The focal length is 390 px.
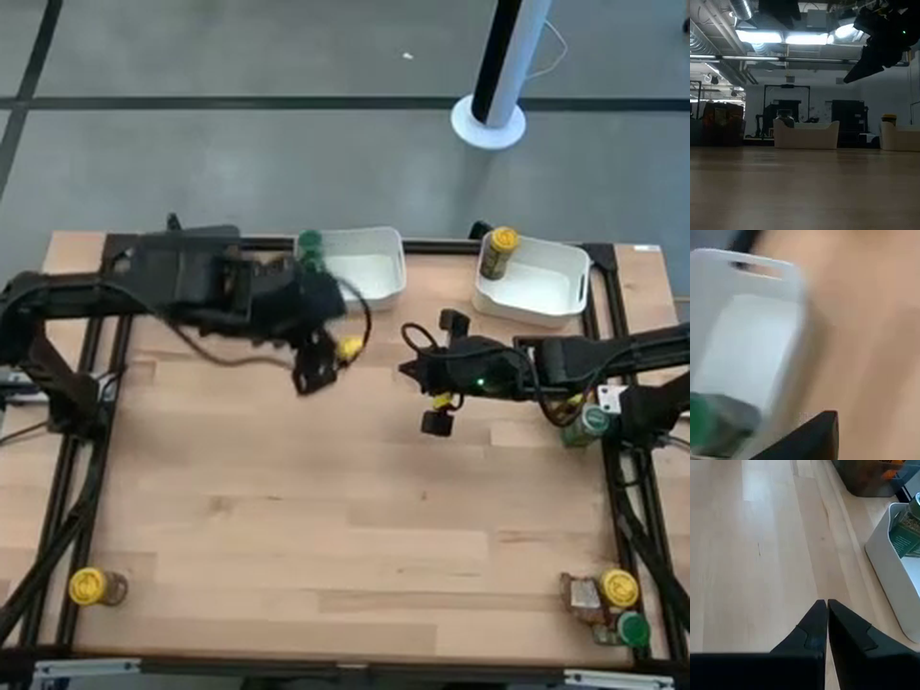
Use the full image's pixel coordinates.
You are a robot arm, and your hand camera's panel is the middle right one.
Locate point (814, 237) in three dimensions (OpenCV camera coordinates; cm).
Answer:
(1.3, -12.8, 47.4)

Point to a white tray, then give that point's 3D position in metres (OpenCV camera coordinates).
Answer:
[723, 353], at (-0.087, 0.010, 0.456)

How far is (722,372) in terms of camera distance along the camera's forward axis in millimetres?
448

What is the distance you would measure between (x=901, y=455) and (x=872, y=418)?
4.6 centimetres

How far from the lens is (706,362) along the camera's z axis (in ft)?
1.506

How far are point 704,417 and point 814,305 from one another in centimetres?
16.1

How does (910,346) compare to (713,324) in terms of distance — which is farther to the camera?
(713,324)

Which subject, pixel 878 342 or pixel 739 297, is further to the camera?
pixel 739 297

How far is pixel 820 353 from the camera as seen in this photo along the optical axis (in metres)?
0.420

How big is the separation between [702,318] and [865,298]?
18.0 cm

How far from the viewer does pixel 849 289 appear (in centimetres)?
43.5

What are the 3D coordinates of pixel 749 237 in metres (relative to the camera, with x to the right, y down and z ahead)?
(-0.064, -0.129, 0.493)

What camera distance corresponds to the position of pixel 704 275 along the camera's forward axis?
434 mm

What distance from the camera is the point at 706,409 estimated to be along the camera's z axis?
315mm

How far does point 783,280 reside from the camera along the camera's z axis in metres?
0.400

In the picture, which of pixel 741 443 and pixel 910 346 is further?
pixel 910 346

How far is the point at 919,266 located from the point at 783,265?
151 mm

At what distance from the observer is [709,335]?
46.9 centimetres
